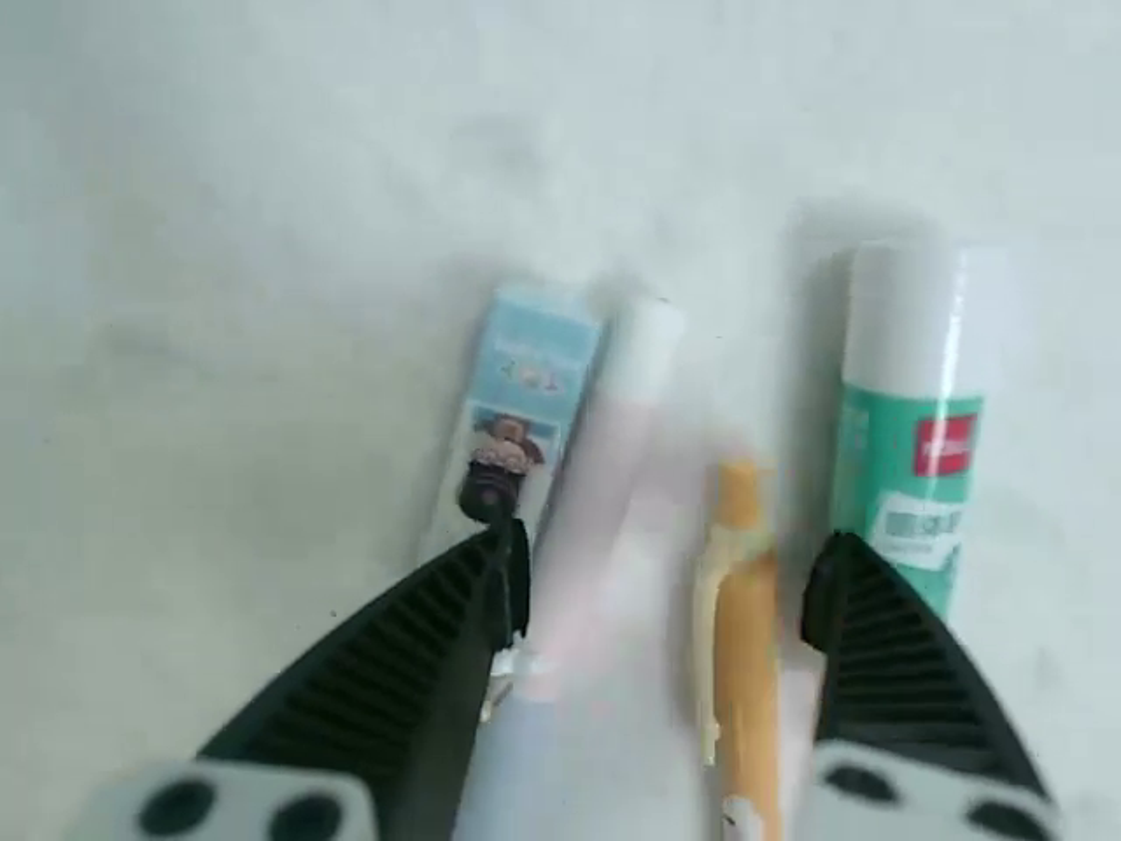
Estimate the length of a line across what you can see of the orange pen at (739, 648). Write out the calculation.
True span ≈ 1.4 cm
Opposite edges: (692, 650), (777, 648)
Apparent span = √((777 − 692)² + (650 − 648)²) = 85 px
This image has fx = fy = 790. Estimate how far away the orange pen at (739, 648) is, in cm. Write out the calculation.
Distance = focal length × true span / apparent span = 790 × 1.4 / 85 = 13.0 cm
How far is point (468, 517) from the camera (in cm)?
12.6
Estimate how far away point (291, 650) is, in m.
0.146
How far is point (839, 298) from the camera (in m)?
0.120
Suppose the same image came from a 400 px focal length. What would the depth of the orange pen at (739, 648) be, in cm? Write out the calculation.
Distance = focal length × true span / apparent span = 400 × 1.4 / 85 = 6.6 cm
